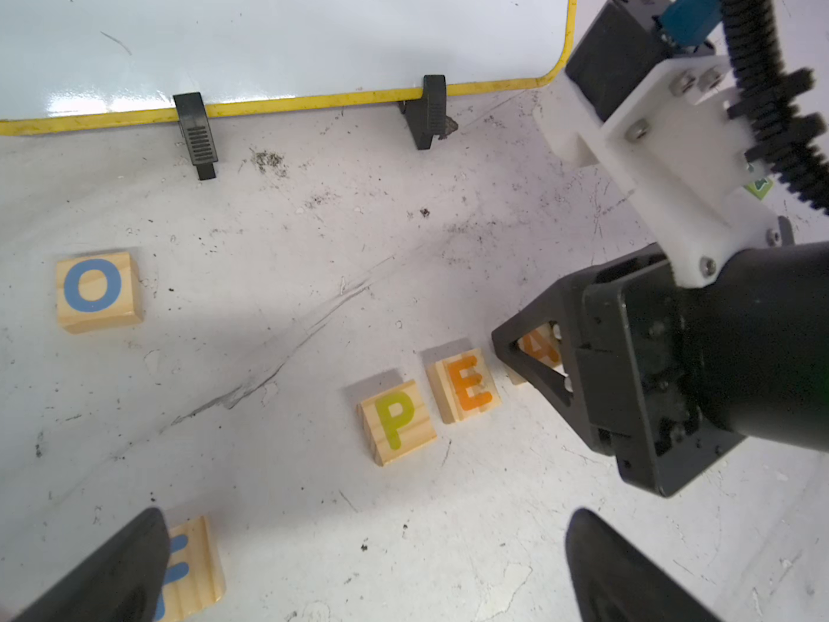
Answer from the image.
Which way should the end effector shift to line up with the block seen at (97,281), left or right? -> Left
Does the end effector have to travel left to line up with the cube seen at (462,384)? (yes/no) -> No
How far away is the whiteboard seen at (73,39) from the hand's fingertips? -> Around 23.3 centimetres
Which one, up or down in the camera frame, makes the tool point straight at the block seen at (97,281)? -> Up
Along the viewing direction, how far away is the cube seen at (462,384)? -> Around 20.5 centimetres
